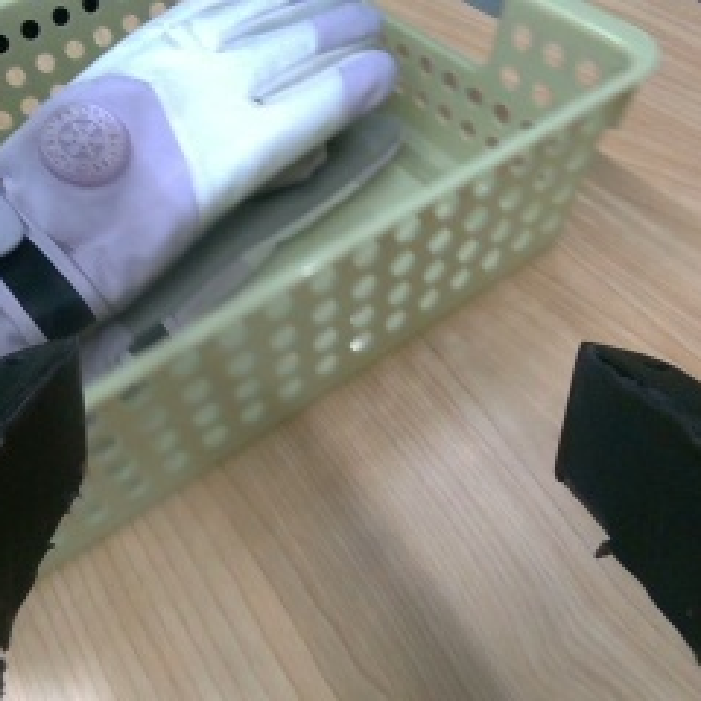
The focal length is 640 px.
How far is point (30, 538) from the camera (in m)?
0.074
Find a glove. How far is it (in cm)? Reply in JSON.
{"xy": [30, 243], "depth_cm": 20.3}
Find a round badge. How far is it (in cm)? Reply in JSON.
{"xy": [86, 138], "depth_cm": 21.8}
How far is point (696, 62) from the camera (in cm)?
30.9
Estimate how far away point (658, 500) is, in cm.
7.7
